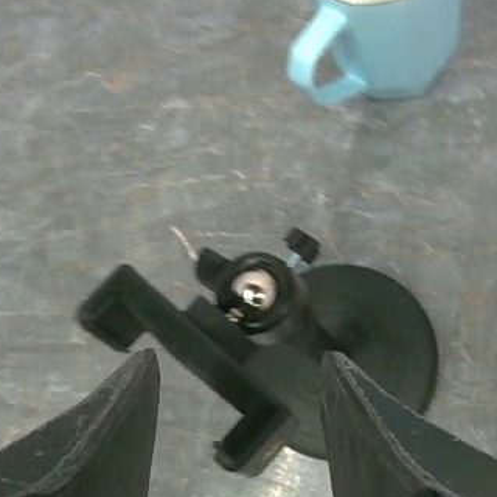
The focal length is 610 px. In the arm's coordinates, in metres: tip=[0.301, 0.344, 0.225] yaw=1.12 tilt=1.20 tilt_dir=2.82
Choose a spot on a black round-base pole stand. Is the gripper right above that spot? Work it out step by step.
Black round-base pole stand: pixel (375, 326)
Spot straight below the gripper: (268, 380)
Gap right in the picture: about 0.011 m
Gap up in the picture: about 0.054 m
Picture right, in the arm's axes = (cos(yaw), sin(yaw)) = (cos(1.12), sin(1.12)) = (0.436, 0.900)
Picture up, in the arm's axes = (-sin(yaw), cos(yaw)) = (-0.900, 0.436)
Move = gap right * picture right + gap up * picture up = 0.011 * (0.436, 0.900) + 0.054 * (-0.900, 0.436) = (-0.044, 0.033) m
Goal = tip + move = (0.301, 0.344) + (-0.044, 0.033) = (0.257, 0.377) m
Distance to move = sqrt((-0.044)^2 + 0.033^2) = 0.055 m
Lined up (within 0.02 m)? 0.055 >= 0.02, so no
